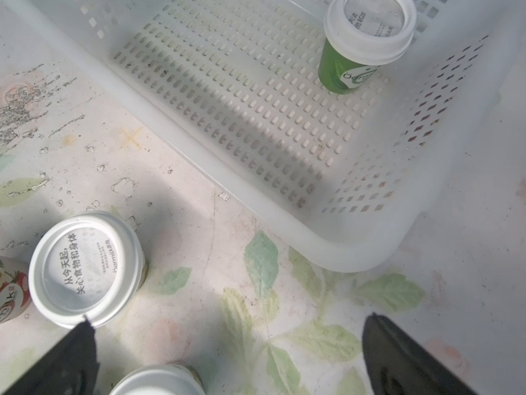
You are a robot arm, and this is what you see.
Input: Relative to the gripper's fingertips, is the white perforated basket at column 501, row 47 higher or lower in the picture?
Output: The white perforated basket at column 501, row 47 is higher in the picture.
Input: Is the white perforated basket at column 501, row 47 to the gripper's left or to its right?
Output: Hmm, right.
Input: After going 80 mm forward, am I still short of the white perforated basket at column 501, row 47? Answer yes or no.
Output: Yes.
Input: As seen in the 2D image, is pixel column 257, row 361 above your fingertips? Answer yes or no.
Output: No.
